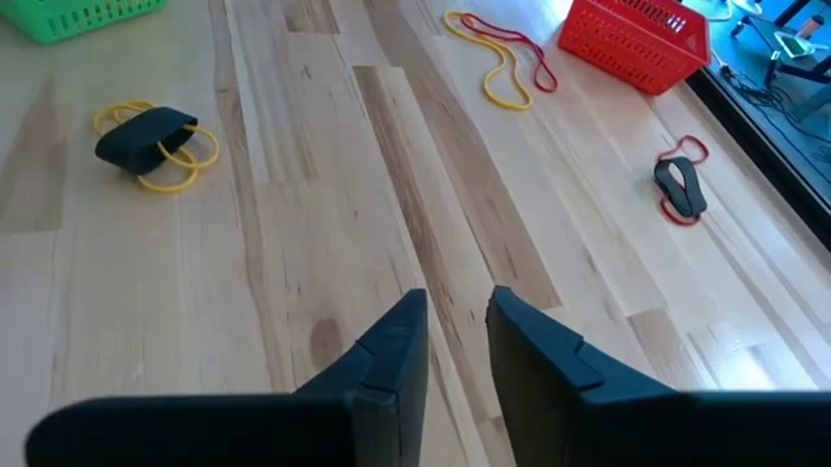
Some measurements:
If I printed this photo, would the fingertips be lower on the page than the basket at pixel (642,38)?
Yes.
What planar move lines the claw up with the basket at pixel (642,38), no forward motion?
Right 20.2 cm; up 9.1 cm.
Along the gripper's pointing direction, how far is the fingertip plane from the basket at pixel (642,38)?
35.4 cm.
